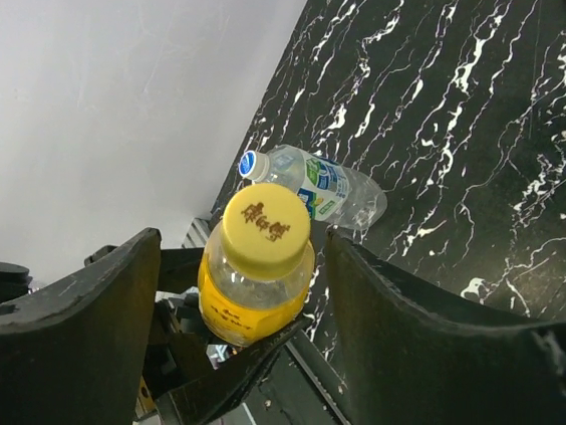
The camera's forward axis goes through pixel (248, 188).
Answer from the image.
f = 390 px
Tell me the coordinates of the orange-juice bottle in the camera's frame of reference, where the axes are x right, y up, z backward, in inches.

(0.1, -1.0, -5.2)

